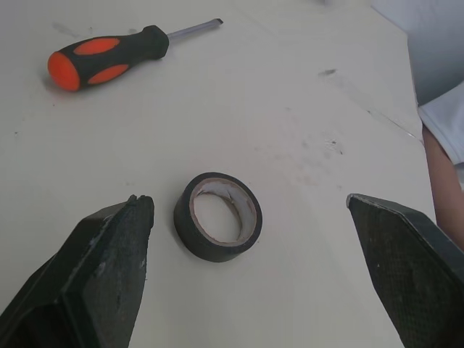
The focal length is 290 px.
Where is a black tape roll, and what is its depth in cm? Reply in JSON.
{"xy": [218, 184], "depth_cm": 17.7}
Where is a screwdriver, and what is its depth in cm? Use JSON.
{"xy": [90, 61], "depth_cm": 17.2}
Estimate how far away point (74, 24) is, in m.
0.21
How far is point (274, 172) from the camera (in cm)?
22.2
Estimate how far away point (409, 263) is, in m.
0.07
